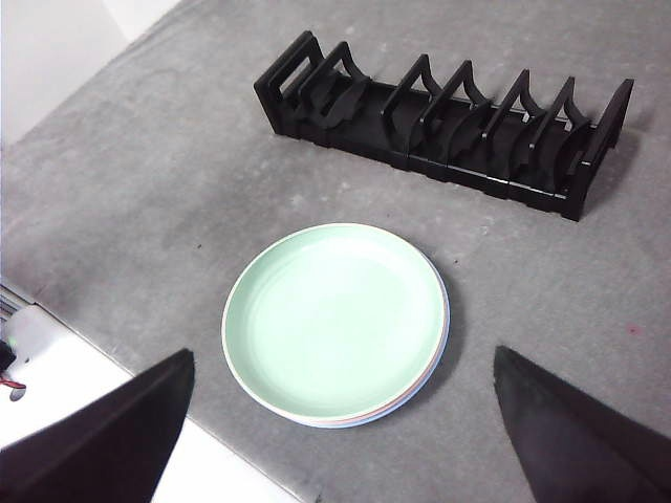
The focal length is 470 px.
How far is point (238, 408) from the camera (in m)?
0.43
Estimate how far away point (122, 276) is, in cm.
56.6
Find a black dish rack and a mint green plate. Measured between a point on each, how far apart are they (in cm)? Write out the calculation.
Black dish rack: at (537, 157), depth ≈ 44.5 cm
Mint green plate: at (333, 324), depth ≈ 45.1 cm
Offset in the image plane ≈ 24.8 cm
Depth offset = 45.1 - 44.5 = 0.6 cm
Straight-line distance = sqrt(offset in the image plane^2 + depth offset^2) = sqrt(24.8^2 + 0.6^2) = 24.8 cm
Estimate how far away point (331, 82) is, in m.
0.61
